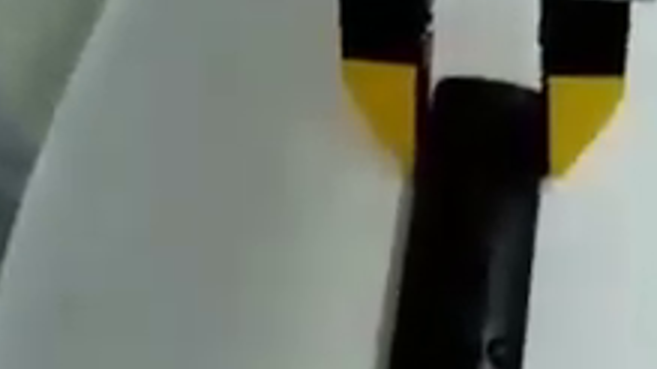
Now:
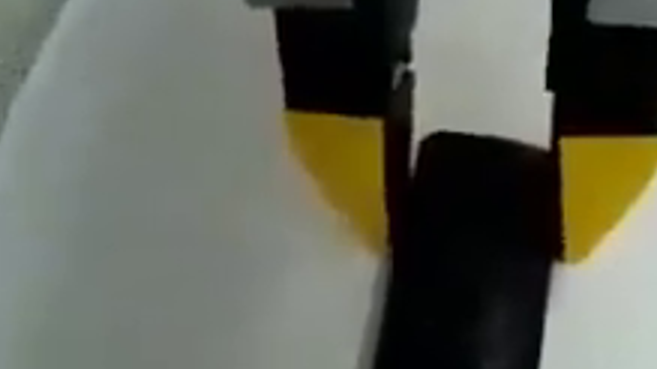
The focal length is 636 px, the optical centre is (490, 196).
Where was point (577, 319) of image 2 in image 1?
[561, 237]
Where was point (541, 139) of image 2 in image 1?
[533, 81]
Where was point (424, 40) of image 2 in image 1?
[435, 6]
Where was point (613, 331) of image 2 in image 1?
[599, 237]
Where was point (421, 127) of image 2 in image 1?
[437, 72]
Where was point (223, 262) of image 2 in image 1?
[274, 191]
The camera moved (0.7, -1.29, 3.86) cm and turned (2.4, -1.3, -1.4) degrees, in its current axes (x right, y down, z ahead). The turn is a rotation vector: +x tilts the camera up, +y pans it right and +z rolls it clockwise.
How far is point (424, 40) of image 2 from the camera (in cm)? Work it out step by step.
Match in image 1: (435, 6)
Lens distortion: too large to triangulate
Estimated depth ≈ 19.1 cm
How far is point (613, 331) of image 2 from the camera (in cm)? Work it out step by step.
Match in image 1: (599, 237)
Lens distortion: small
With the camera's turn undone = (599, 237) rotated by (-2.4, 1.3, 1.4) degrees = (613, 267)
Disparity in y = 267 - 331 = -64 px
Pixels from centre = 267 - 196 = 71 px
Depth = (focal length · move down - pixels from centre · move ahead) / disparity = (636 · (-1.29) - 71 · 3.86) / (-64) = (-820.44 - 274.06) / (-64) = -1094.5 / (-64) = 17.1 cm
